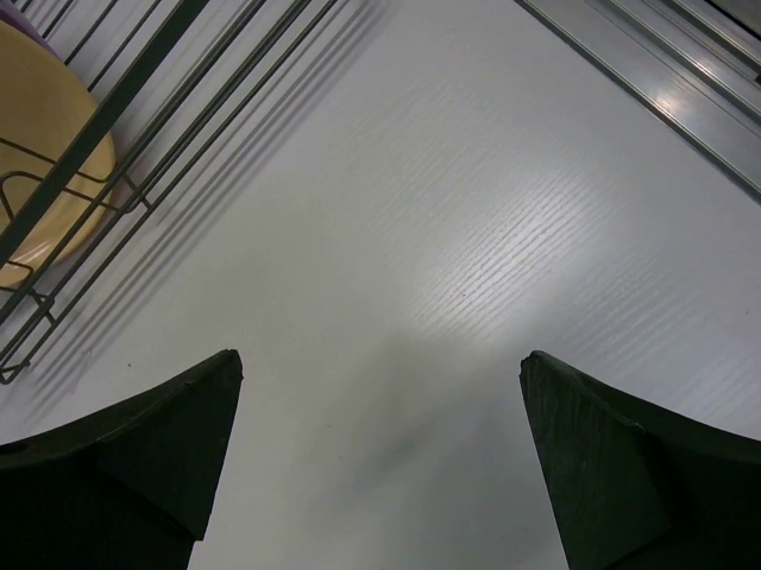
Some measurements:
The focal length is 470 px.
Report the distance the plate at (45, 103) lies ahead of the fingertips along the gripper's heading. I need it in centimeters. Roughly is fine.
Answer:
17 cm
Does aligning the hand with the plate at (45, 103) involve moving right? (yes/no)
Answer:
no
